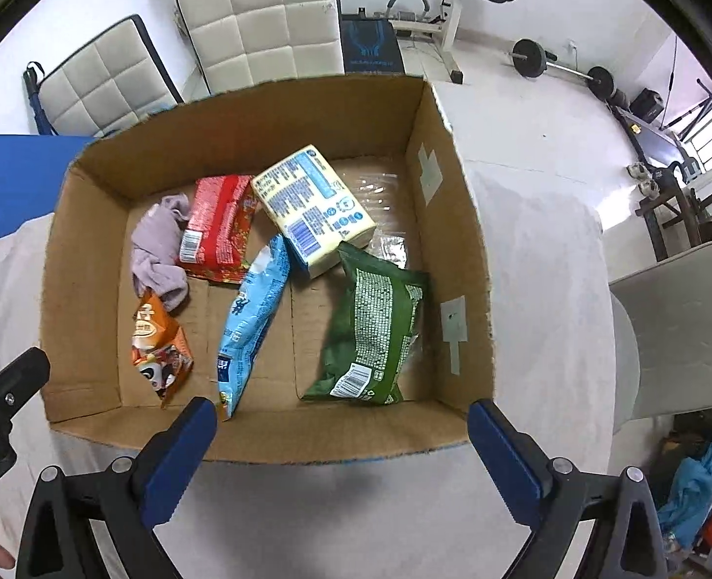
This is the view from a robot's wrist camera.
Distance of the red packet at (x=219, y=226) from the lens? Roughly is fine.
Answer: Roughly 9 inches.
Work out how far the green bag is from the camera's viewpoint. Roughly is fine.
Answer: Around 7 inches.
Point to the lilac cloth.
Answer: (x=158, y=245)
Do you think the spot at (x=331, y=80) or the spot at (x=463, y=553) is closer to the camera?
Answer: Closer: the spot at (x=331, y=80)
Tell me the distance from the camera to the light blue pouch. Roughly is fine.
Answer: I'd say 8 inches.
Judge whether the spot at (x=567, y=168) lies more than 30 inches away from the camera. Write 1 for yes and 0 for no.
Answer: 1
